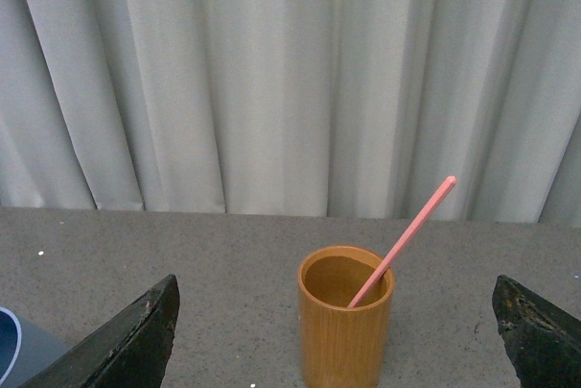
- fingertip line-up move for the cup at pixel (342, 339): Right 3 cm and down 18 cm.
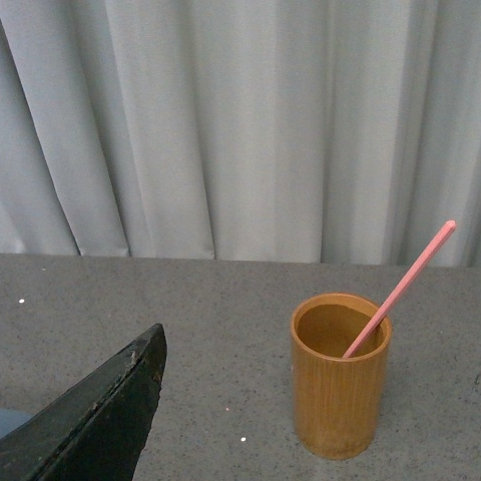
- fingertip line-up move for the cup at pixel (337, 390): Right 3 cm and down 18 cm.
